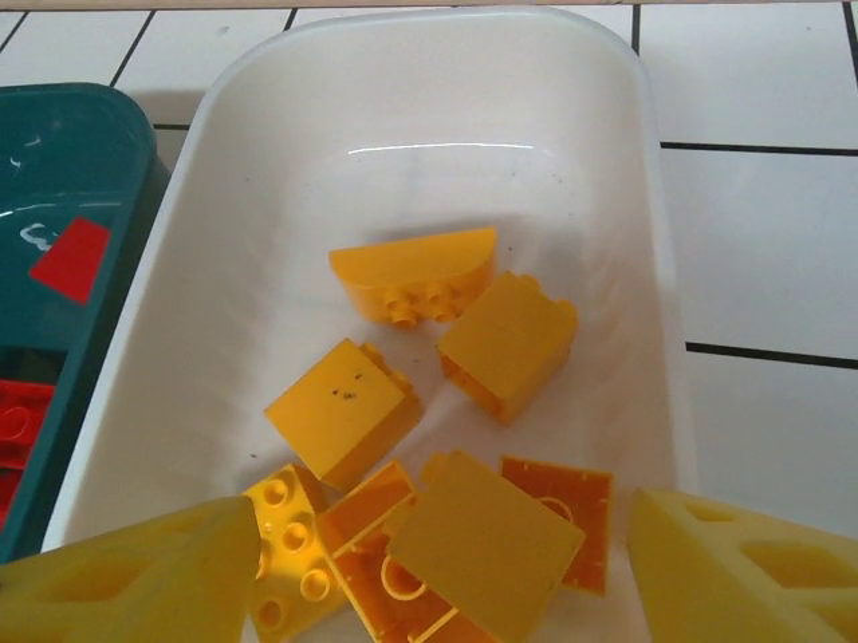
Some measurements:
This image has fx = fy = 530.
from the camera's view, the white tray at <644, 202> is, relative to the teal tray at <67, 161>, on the right.
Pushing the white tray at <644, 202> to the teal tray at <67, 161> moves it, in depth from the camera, farther
